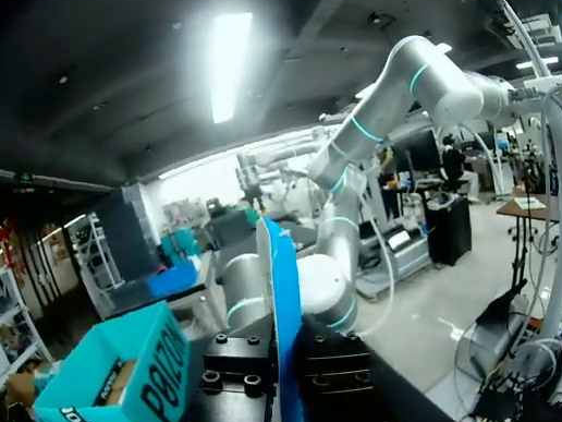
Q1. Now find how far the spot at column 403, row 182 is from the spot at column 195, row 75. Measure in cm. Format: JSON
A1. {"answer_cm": 280.5}

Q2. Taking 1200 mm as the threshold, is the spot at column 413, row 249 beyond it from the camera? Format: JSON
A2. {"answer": true}

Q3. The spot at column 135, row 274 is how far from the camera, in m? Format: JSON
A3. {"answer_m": 1.523}

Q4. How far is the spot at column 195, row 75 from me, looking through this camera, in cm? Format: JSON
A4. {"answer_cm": 248.4}

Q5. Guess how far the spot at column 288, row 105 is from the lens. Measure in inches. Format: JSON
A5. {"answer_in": 173.1}

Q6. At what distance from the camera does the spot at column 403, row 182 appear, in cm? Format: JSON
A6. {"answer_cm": 214.6}

